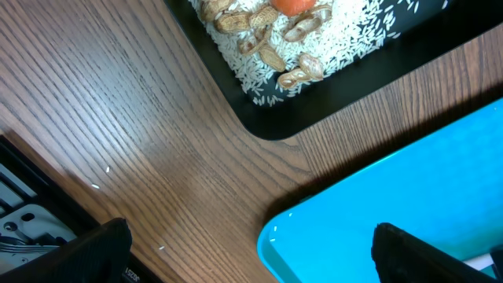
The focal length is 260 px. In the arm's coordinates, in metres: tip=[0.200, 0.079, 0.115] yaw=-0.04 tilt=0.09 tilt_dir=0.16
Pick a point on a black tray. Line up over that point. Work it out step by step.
Black tray: pixel (435, 31)
Going straight down, the gripper lands at: (238, 119)
Gap right in the picture ≈ 0.134 m
Gap up in the picture ≈ 0.067 m
Picture right, in the arm's axes = (cos(yaw), sin(yaw)) = (cos(-0.04), sin(-0.04)) = (0.999, -0.040)
Picture up, in the arm's axes = (-sin(yaw), cos(yaw)) = (0.040, 0.999)
Move = gap right * picture right + gap up * picture up = 0.134 * (0.999, -0.040) + 0.067 * (0.040, 0.999) = (0.137, 0.062) m
New position = tip + move = (0.200, 0.079) + (0.137, 0.062) = (0.337, 0.141) m
Distance to move = sqrt(0.137^2 + 0.062^2) = 0.150 m
Lined up to begin with (within 0.02 m)? 0.150 >= 0.02, so no
